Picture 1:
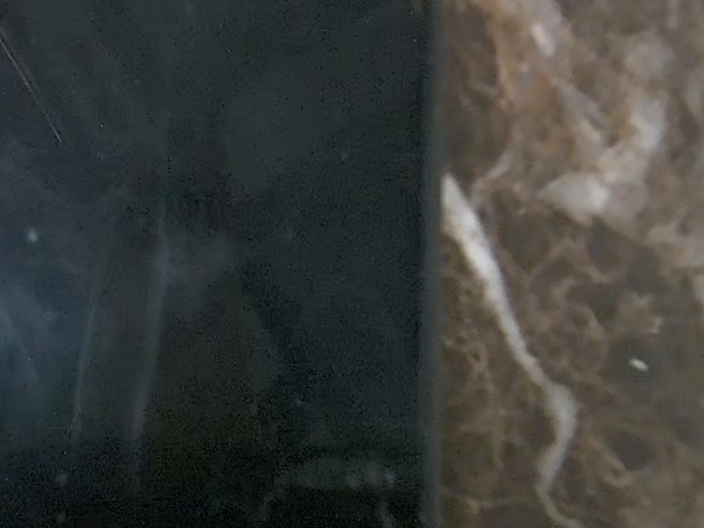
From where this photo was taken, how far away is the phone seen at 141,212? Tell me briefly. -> Its depth is about 7.8 centimeters.
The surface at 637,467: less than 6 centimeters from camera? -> No.
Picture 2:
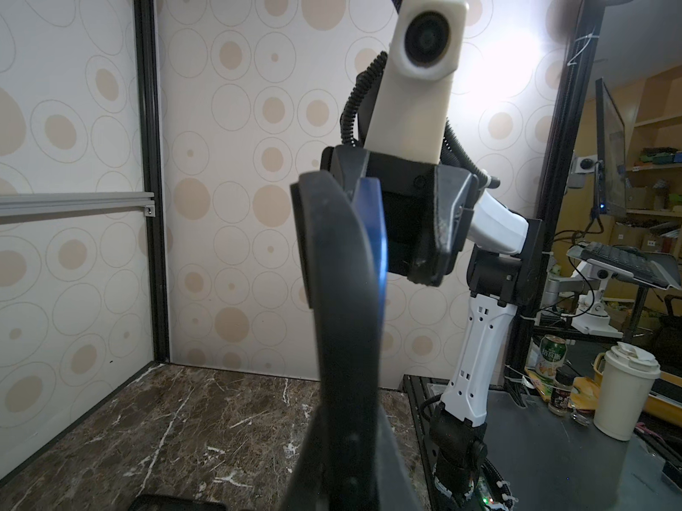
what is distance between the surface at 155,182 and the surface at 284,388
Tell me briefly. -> About 60.8 centimeters apart.
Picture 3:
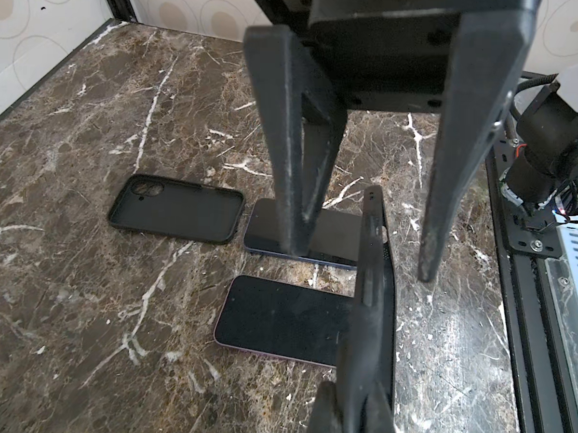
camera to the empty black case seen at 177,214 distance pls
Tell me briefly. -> Roughly 42.9 centimeters from the viewpoint.
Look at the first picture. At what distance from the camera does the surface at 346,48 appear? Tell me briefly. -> Its depth is about 8.3 centimeters.
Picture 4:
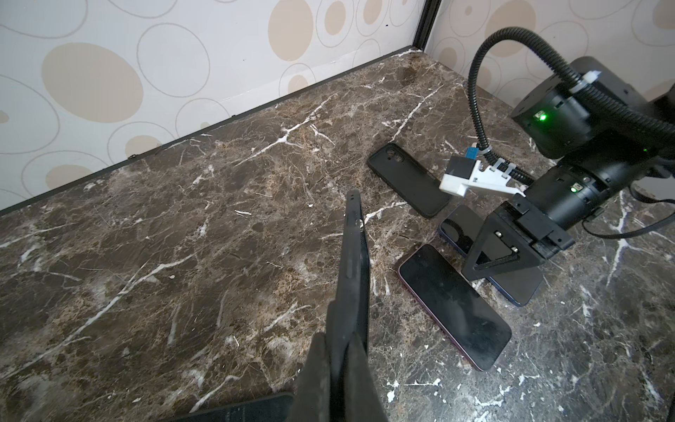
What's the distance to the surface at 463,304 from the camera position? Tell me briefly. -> The depth is 30.8 centimeters.
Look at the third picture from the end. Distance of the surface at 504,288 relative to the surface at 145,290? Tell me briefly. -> My estimate is 87.5 centimeters.
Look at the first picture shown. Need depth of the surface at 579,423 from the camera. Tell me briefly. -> Roughly 10.8 centimeters.
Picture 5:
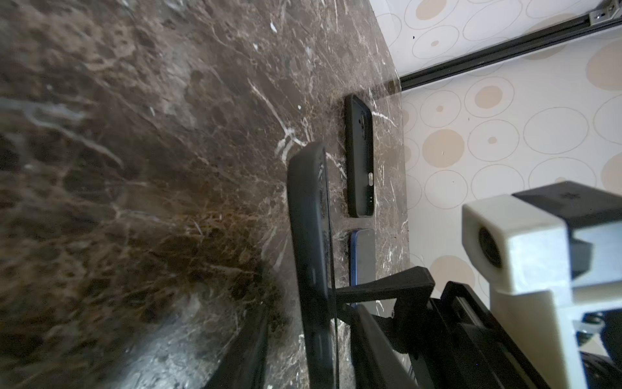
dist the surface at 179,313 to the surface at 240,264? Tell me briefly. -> Around 3.7 centimeters, point to point.
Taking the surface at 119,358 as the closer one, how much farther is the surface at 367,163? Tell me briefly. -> The surface at 367,163 is 24.6 centimeters farther back.
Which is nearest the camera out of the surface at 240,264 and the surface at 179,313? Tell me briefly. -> The surface at 179,313 is in front.
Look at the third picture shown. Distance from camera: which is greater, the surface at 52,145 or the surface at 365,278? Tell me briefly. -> Farther: the surface at 52,145
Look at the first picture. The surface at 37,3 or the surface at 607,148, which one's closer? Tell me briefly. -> The surface at 37,3 is closer.
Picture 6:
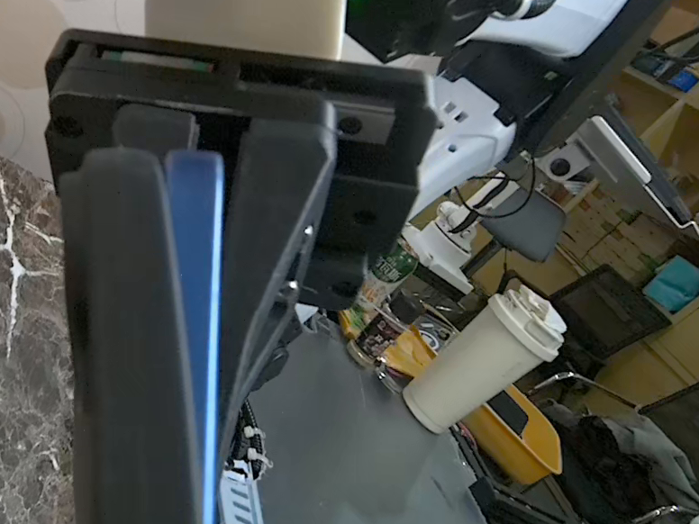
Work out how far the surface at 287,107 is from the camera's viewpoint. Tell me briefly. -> About 14.5 centimeters from the camera.
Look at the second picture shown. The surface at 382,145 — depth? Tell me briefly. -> Depth: 18.4 centimeters.
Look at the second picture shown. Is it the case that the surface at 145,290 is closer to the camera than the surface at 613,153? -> No.
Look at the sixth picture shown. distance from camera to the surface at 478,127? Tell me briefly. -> The surface at 478,127 sits about 47.1 centimeters away.
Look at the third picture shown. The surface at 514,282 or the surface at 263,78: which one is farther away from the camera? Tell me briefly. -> The surface at 514,282 lies farther out.
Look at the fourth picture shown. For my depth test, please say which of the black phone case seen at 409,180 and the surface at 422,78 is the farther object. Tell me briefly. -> It's the surface at 422,78.
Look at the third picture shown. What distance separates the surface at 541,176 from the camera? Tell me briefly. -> Its depth is about 35.6 centimeters.
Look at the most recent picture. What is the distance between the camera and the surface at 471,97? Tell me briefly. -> Estimated at 47.8 centimeters.
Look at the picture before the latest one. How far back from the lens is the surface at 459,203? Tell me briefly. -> Roughly 59.5 centimeters.
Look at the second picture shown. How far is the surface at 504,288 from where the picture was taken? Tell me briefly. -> It's roughly 44.5 centimeters from the lens.
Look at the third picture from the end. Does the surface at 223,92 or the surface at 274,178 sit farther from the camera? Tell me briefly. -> The surface at 223,92 is farther.
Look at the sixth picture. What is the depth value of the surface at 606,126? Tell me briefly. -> 75.5 centimeters.
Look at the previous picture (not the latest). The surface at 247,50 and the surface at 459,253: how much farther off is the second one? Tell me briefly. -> by 44.3 centimeters
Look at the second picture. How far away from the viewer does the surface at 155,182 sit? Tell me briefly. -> Estimated at 76.5 centimeters.
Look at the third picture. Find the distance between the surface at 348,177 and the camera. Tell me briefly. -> Roughly 45.0 centimeters.
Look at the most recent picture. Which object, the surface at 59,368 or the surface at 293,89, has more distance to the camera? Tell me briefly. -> It's the surface at 59,368.
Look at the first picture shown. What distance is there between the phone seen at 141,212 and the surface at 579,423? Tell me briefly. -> Roughly 7.0 centimeters.
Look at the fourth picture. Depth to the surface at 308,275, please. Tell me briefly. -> Looks like 32.2 centimeters.
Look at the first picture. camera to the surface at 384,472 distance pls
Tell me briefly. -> Depth: 8.8 centimeters.
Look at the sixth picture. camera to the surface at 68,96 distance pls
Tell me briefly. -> It's roughly 13.3 centimeters from the lens.
